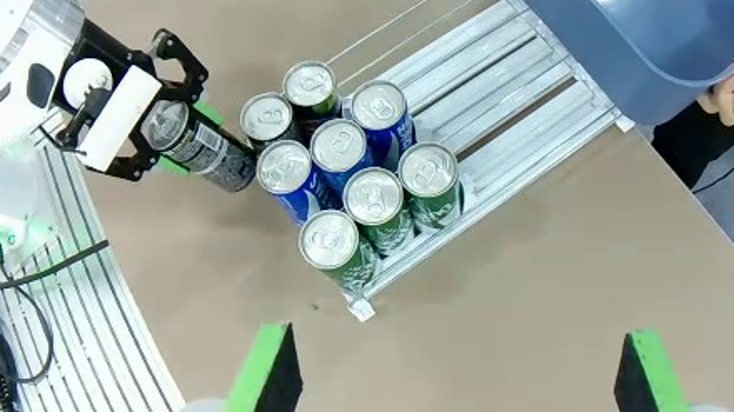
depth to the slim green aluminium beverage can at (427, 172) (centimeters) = 52
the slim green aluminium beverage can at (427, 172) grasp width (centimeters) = 4
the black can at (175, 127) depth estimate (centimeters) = 49
